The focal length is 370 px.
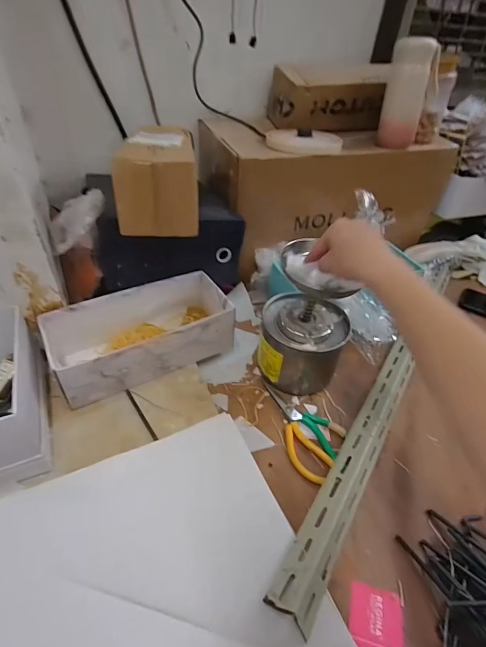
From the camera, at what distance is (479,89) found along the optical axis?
3.297 ft

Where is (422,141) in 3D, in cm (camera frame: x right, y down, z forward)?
(38.1, -38.6, 77.4)

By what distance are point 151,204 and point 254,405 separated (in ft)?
1.094

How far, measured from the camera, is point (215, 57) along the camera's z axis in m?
0.702

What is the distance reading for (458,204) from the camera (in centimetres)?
86.8

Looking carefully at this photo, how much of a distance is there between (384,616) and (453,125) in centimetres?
92.0

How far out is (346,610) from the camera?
0.391 m

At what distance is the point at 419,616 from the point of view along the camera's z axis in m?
0.398

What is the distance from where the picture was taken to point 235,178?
66.3cm

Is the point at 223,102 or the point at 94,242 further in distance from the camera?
the point at 223,102

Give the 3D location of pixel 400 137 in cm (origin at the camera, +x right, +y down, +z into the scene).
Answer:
(31.6, -37.4, 73.3)

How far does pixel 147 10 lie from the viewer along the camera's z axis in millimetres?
638

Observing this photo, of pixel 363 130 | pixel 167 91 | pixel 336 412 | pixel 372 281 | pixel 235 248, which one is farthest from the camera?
pixel 363 130

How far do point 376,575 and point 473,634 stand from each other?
102 millimetres

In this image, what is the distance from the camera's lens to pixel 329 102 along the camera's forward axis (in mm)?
762

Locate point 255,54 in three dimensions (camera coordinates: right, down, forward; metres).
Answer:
(0.025, -0.535, 0.727)

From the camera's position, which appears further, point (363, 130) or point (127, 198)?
point (363, 130)

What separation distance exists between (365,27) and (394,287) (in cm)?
80.3

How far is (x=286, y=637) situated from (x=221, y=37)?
900 millimetres

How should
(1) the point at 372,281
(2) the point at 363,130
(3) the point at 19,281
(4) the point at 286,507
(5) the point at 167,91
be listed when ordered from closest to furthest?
(1) the point at 372,281 < (4) the point at 286,507 < (3) the point at 19,281 < (5) the point at 167,91 < (2) the point at 363,130

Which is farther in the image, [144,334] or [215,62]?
[215,62]

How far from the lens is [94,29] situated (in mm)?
623

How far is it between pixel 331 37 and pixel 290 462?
0.910 metres
